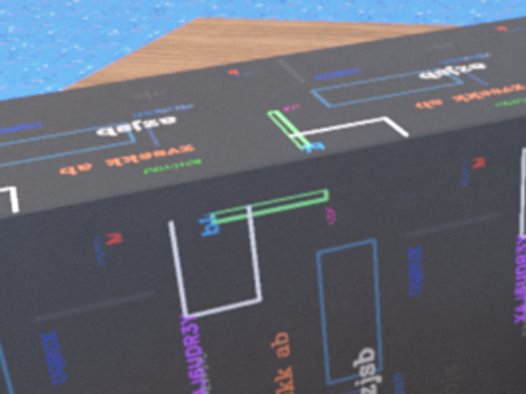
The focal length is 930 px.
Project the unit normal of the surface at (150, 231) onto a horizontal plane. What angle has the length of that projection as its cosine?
about 0°
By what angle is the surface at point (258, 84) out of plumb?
about 90°
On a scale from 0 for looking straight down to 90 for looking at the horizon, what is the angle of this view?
about 66°
